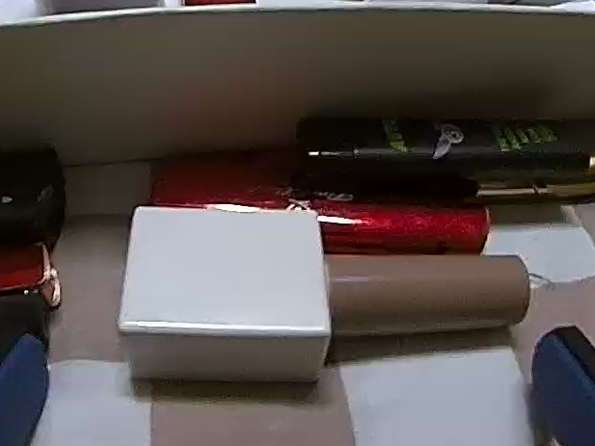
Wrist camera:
If the robot picked up the white cardboard container at (121, 85), it would carry it to the small white box at (223, 294) by moving it to the right in the frame.
Looking at the image, the white cardboard container at (121, 85) is positioned relative to the small white box at (223, 294) in this vertical direction: up.
